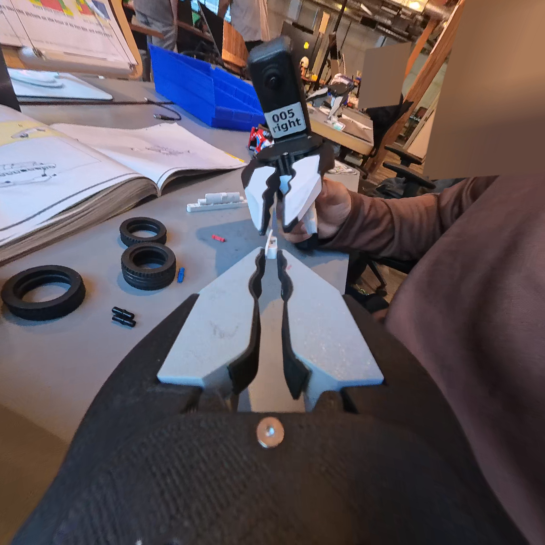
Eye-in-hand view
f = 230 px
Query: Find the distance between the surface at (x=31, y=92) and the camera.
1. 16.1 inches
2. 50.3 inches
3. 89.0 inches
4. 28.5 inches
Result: 1
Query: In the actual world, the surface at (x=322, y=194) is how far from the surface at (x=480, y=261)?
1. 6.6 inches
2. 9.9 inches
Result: 1
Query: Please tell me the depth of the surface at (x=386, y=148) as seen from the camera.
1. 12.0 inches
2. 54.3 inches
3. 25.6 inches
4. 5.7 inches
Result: 2
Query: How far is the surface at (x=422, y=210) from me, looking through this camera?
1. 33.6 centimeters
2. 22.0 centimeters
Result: 1
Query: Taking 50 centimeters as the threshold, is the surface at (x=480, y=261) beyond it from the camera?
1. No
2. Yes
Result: 1
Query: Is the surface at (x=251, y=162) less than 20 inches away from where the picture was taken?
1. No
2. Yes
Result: 2
